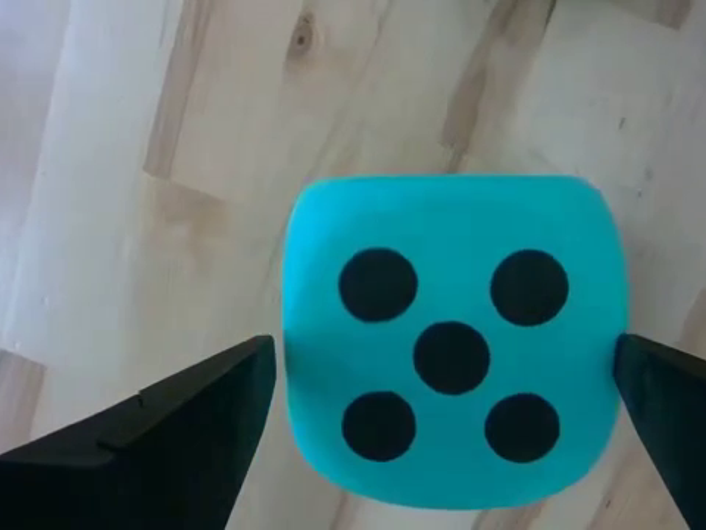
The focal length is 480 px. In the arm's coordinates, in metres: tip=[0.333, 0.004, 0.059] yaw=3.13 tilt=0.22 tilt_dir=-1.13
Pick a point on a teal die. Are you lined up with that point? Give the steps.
Teal die: at (452, 361)
Spot straight below the gripper: (448, 352)
Gap right in the picture ≈ 0.001 m
Gap up in the picture ≈ 0.000 m
Picture right, in the arm's axes = (cos(yaw), sin(yaw)) = (cos(3.13), sin(3.13)) = (-1.000, 0.012)
Picture up, in the arm's axes = (-sin(yaw), cos(yaw)) = (-0.012, -1.000)
Move = gap right × picture right + gap up × picture up = 0.001 × (-1.000, 0.012) + 0.000 × (-0.012, -1.000) = (-0.001, 0.000) m
New position = tip + move = (0.333, 0.004) + (-0.001, 0.000) = (0.332, 0.004) m
Distance to move = √((-0.001)² + 0.000²) = 0.001 m
Lined up (within 0.02 m)? 0.001 < 0.02, so yes
